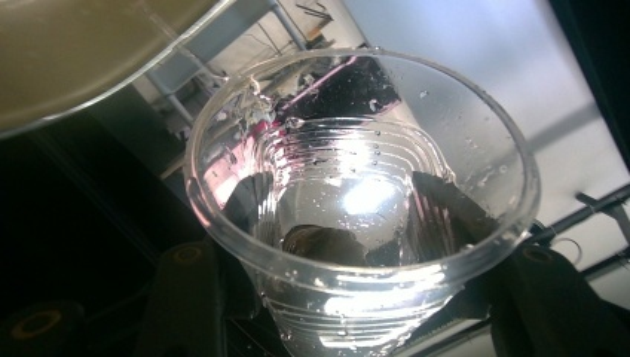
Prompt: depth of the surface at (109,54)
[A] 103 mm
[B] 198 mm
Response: A

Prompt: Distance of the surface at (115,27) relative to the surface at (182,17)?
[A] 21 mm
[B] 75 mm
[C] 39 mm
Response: A

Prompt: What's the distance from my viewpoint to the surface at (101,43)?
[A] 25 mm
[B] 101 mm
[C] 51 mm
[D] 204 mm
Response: B

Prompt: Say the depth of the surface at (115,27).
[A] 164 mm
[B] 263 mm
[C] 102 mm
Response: C

